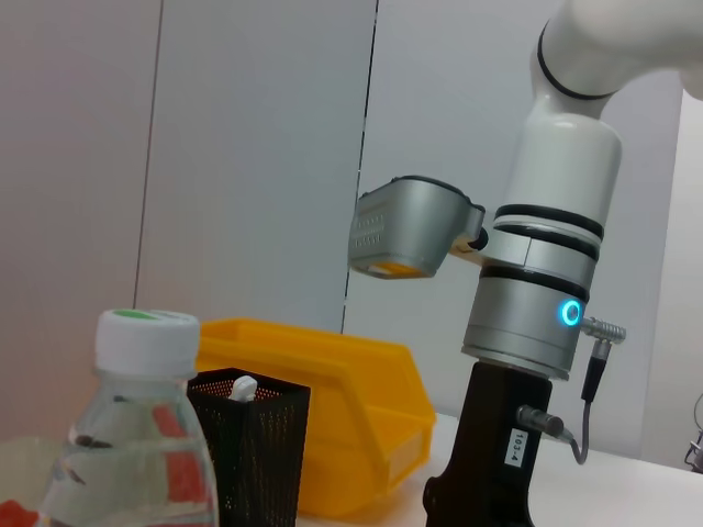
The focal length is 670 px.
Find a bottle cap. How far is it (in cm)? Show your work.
Position in the image: (137, 343)
Opposite edges: (96, 340), (198, 346)
Apparent size = √((198 − 96)² + (346 − 340)²) = 102 px
Real size ≈ 3.2 cm
Depth = focal length × real size ÷ apparent size = 670 × 3.2 ÷ 102 = 21.0 cm
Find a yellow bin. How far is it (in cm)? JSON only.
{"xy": [357, 445], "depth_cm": 48.9}
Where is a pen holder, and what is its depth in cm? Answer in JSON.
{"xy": [255, 438], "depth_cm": 40.5}
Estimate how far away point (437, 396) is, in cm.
90.5
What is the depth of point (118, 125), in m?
0.571
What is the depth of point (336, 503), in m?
0.501
